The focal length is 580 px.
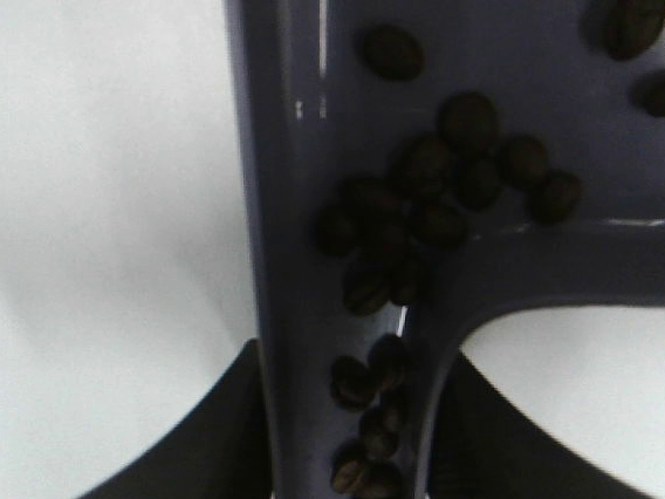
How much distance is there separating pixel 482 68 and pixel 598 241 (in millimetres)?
44

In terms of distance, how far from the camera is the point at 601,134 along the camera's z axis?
108 millimetres

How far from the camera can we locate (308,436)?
0.134m

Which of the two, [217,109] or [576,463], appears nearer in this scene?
[576,463]

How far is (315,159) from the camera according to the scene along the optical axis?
11.4cm

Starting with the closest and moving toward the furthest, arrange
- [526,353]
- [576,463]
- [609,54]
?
[576,463] → [609,54] → [526,353]

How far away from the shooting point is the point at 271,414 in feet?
0.353

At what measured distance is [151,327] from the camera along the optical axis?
14.0cm

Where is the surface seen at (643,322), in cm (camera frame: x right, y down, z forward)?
(6.9, 1.6, 12.9)

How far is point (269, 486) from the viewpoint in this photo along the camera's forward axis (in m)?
0.112

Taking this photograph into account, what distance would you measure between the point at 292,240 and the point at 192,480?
0.058 m

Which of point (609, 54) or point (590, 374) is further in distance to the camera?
point (590, 374)

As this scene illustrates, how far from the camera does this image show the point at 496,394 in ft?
0.307

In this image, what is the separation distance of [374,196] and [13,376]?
0.106 metres

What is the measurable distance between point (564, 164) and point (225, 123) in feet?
0.218

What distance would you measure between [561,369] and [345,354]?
52mm

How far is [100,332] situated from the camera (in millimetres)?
142

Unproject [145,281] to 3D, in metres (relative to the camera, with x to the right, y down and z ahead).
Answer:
(-0.042, 0.007, 0.133)

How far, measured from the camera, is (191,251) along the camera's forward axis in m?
0.128

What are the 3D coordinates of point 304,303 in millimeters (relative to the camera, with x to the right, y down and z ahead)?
(-6, 12, 126)

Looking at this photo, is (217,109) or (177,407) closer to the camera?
(217,109)

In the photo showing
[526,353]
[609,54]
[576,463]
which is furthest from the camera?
[526,353]

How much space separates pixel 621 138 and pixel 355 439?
0.279 ft
